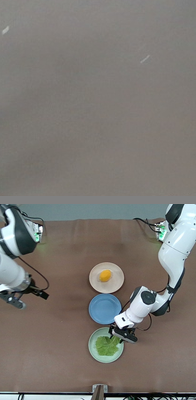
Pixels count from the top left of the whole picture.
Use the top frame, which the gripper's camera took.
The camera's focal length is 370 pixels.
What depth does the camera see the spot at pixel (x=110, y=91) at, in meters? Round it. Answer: The spot at pixel (x=110, y=91) sits about 0.43 meters away.
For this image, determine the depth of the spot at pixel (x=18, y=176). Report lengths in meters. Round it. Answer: About 0.46 meters from the camera.
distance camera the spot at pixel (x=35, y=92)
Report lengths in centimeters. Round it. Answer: Estimated at 43 centimeters.
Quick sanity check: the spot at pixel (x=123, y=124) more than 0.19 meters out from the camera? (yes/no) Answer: Yes.
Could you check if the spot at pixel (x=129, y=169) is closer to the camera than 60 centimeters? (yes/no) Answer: Yes.
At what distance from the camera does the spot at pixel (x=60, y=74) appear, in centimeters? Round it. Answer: Approximately 42 centimeters.
